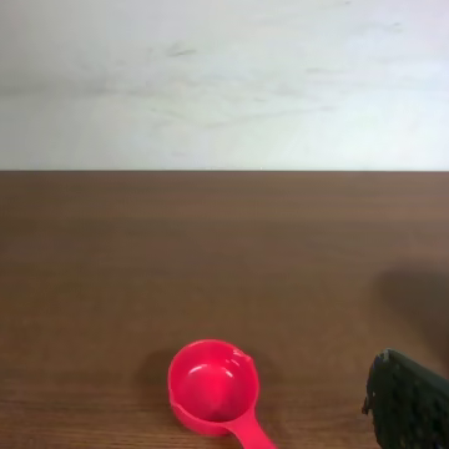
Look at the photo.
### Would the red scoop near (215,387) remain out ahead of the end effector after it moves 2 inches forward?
Yes.

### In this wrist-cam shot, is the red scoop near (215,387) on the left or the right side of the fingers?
right

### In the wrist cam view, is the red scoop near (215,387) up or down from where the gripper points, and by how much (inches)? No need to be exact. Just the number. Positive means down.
+6

